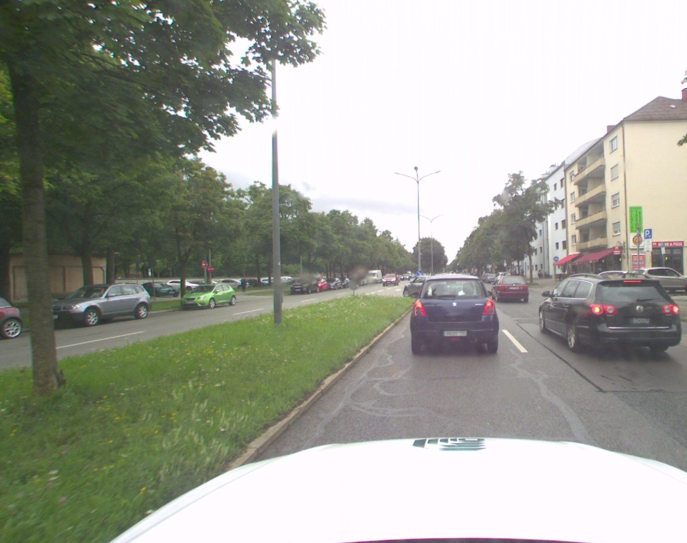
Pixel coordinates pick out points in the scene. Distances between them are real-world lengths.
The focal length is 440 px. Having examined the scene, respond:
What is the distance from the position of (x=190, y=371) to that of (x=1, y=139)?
11.0ft

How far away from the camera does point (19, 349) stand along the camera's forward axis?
12.9 m

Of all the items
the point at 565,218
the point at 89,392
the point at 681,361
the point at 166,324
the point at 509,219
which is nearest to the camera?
the point at 89,392

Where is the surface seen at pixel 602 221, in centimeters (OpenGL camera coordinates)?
(2734, 521, -4159)

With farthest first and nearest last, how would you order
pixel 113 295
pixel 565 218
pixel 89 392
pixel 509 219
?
pixel 565 218 > pixel 509 219 > pixel 113 295 > pixel 89 392

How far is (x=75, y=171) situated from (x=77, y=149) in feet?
3.07

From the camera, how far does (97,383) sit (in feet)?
18.6

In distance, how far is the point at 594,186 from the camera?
4447 centimetres

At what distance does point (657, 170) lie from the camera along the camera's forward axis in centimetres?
3443

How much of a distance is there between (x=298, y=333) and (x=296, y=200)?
37.3 m

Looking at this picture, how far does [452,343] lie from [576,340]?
2.22 meters

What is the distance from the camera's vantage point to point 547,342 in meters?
8.61

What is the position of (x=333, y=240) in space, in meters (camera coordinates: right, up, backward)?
(-0.77, 3.75, -56.39)

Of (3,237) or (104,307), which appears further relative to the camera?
(3,237)

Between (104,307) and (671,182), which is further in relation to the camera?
(671,182)

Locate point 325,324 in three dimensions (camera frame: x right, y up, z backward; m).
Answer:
(-0.34, -1.33, -11.56)

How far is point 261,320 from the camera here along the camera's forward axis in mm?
13132

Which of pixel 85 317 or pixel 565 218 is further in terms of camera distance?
pixel 565 218

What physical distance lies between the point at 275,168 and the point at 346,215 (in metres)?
60.4

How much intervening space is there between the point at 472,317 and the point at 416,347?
1254 mm

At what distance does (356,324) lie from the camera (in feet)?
34.2

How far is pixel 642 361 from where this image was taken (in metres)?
6.23

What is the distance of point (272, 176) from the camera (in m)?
11.0
